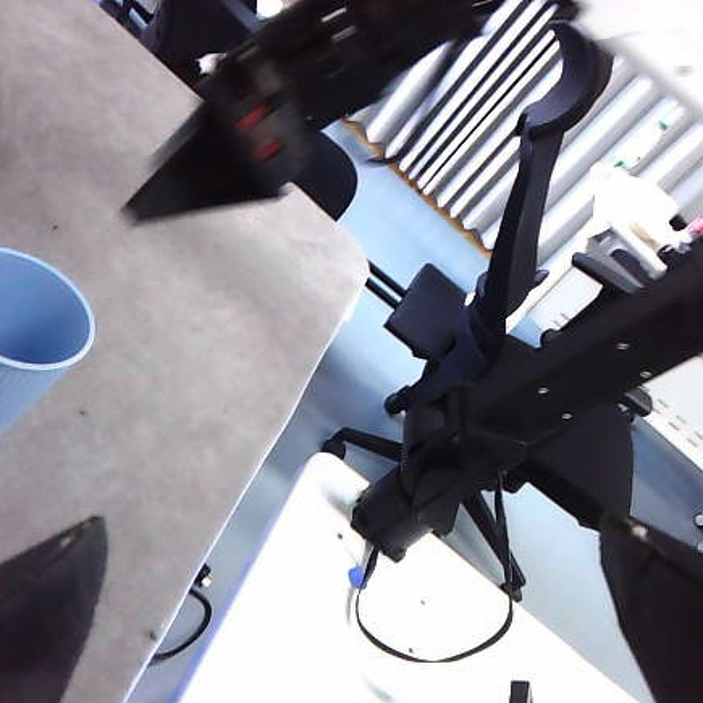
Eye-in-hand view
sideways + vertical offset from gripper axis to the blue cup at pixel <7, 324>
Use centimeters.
Left by 20.6 centimeters; down by 4.6 centimeters.
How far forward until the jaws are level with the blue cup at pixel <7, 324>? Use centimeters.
30.9 centimeters.
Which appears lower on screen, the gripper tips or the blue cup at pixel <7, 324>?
The gripper tips.
